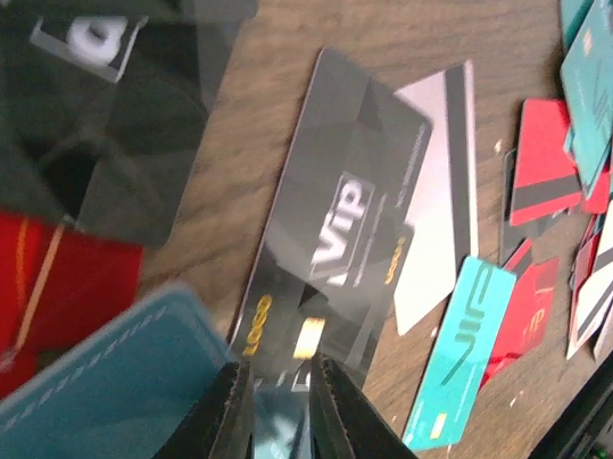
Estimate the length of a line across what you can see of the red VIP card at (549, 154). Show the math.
Physical size ≈ 5.5 cm
Endpoints: (545, 215), (553, 100)
Apparent size = √((553 - 545)² + (215 - 100)²) = 115 px
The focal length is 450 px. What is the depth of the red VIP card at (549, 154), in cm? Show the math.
Distance from the camera = focal length · physical size / apparent size = 450 · 5.5 / 115 = 21.5 cm
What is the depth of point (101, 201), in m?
0.08
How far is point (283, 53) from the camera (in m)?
0.10
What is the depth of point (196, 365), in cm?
8.8
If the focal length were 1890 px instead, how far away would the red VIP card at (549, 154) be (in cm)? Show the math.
Distance from the camera = focal length · physical size / apparent size = 1890 · 5.5 / 115 = 90.4 cm
